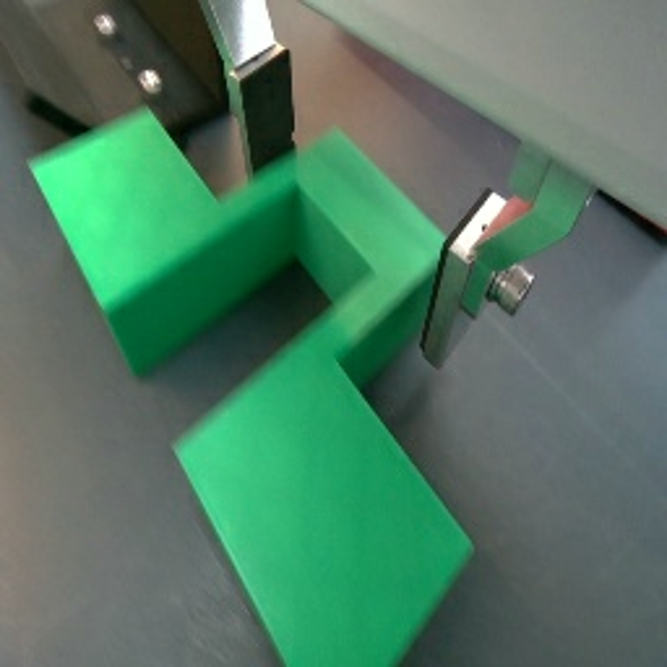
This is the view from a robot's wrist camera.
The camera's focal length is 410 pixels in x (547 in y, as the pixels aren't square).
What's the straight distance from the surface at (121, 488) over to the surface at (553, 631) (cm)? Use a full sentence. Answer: Between the surface at (121, 488) and the surface at (553, 631), the distance is 13.2 centimetres.
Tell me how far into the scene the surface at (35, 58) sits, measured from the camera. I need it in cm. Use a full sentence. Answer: Along the camera's viewing axis, the surface at (35, 58) is 17.1 centimetres out.
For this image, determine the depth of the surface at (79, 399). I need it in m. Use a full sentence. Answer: The surface at (79, 399) has a depth from the camera of 0.136 metres.
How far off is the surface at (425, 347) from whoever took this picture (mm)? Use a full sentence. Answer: The surface at (425, 347) has a depth from the camera of 132 millimetres.
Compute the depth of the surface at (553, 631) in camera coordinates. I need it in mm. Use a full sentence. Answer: The distance between the lens and the surface at (553, 631) is 116 millimetres.
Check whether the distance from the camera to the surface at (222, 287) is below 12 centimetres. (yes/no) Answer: No.
